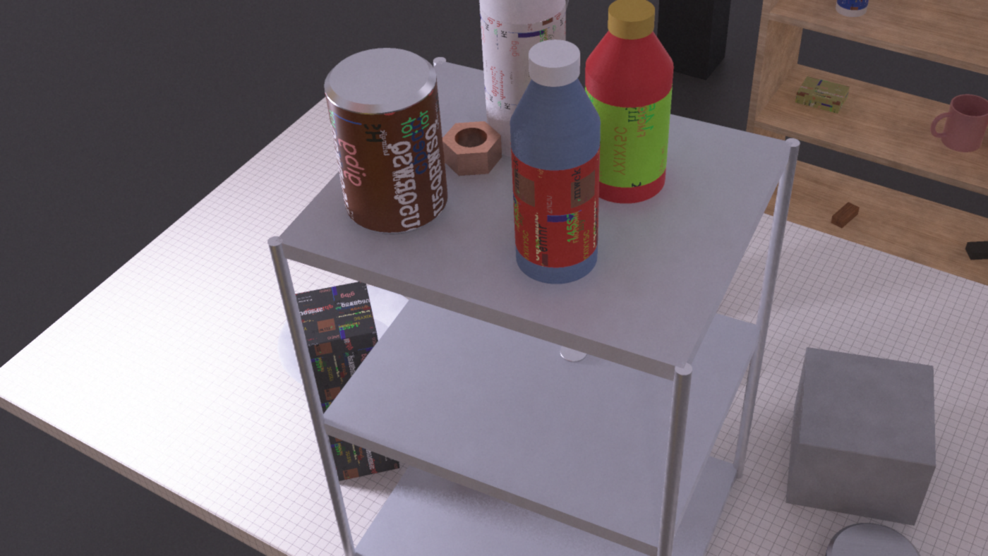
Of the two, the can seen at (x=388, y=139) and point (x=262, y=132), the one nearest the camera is the can seen at (x=388, y=139).
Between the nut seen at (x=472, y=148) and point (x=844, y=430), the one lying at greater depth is point (x=844, y=430).
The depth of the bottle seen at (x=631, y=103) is 75 cm.
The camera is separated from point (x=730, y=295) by 132 cm.
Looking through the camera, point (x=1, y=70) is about 323 cm away.
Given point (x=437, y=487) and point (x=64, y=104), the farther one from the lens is point (x=64, y=104).
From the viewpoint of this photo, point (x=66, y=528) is 209 cm away.
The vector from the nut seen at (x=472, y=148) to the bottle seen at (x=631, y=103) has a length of 14 cm.
